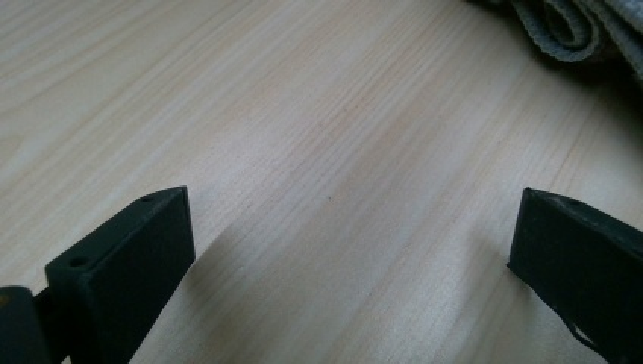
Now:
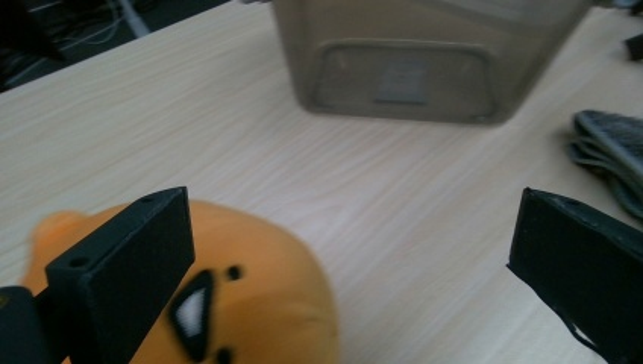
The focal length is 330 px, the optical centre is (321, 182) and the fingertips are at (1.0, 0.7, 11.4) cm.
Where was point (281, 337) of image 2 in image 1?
out of view
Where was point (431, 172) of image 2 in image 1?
[213, 46]
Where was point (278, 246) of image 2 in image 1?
out of view
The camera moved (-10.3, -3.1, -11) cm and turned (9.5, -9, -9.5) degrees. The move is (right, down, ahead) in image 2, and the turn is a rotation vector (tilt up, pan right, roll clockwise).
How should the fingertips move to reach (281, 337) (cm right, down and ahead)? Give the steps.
In image 1: out of view, so can't triangulate
Depth ≈ 11.8 cm
Right of the camera = (x − centre x) × depth ÷ focal length = (281 − 321) × 11.8 ÷ 330 = -1.4 cm
Down from the camera = (y − centre y) × depth ÷ focal length = (337 − 182) × 11.8 ÷ 330 = 5.5 cm
Offset = (right, down, depth) − fingertips = (-1.4, 5.5, 11.8) − (1.0, 0.7, 11.4) = (-2.4, 4.8, 0.4) cm
Between the fingers? no
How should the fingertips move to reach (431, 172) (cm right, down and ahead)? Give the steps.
In image 1: (213, 46)
Lens distortion: small
Without the rotation = (213, 46) rotated by (-9.5, 9, 9.5) degrees = (289, 99)
Parallax in x = 289 − 431 = -142 px
Pixels from centre = 289 − 321 = -32 px
Depth = (focal length × move right − pixels from centre × move ahead) ÷ parallax = (330 × (-10.3) − (-32) × (-11)) ÷ (-142) = (-3399 − 352) ÷ (-142) = -3751 ÷ (-142) = 26.4 cm
Right of the camera = (x − centre x) × depth ÷ focal length = (431 − 321) × 26.4 ÷ 330 = 8.8 cm
Down from the camera = (y − centre y) × depth ÷ focal length = (172 − 182) × 26.4 ÷ 330 = -0.8 cm
Offset = (right, down, depth) − fingertips = (8.8, -0.8, 26.4) − (1.0, 0.7, 11.4) = (7.8, -1.5, 15.0) cm
Between the fingers? no
